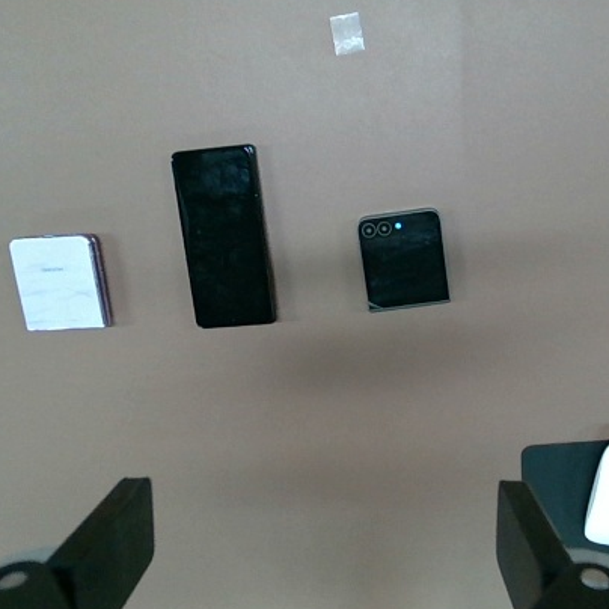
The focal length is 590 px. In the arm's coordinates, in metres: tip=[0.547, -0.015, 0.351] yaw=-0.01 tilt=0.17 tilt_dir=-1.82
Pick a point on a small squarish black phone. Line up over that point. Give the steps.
Small squarish black phone: at (400, 243)
Where the gripper would land: (367, 244)
Error right in the image ≈ 0.028 m
Error up in the image ≈ 0.000 m
Image right, in the arm's axes = (cos(yaw), sin(yaw)) = (cos(-0.01), sin(-0.01)) = (1.000, -0.010)
Image up, in the arm's axes = (-sin(yaw), cos(yaw)) = (0.010, 1.000)
Move = error right × image right + error up × image up = 0.028 × (1.000, -0.010) + 0.000 × (0.010, 1.000) = (0.028, 0.000) m
Target = tip + move = (0.547, -0.015) + (0.028, 0.000) = (0.575, -0.015) m
Length of the move = √(0.028² + 0.000²) = 0.028 m
Lined up before the move (within 0.02 m)? 0.028 ≥ 0.02, so no
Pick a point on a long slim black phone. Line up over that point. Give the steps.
Long slim black phone: at (216, 180)
Where the gripper would land: (367, 244)
Error right in the image ≈ -0.128 m
Error up in the image ≈ 0.056 m
Image right, in the arm's axes = (cos(yaw), sin(yaw)) = (cos(-0.01), sin(-0.01)) = (1.000, -0.010)
Image up, in the arm's axes = (-sin(yaw), cos(yaw)) = (0.010, 1.000)
Move = error right × image right + error up × image up = -0.128 × (1.000, -0.010) + 0.056 × (0.010, 1.000) = (-0.127, 0.057) m
Target = tip + move = (0.547, -0.015) + (-0.127, 0.057) = (0.420, 0.042) m
Length of the move = √((-0.127)² + 0.057²) = 0.139 m
Lined up before the move (within 0.02 m)? 0.139 ≥ 0.02, so no
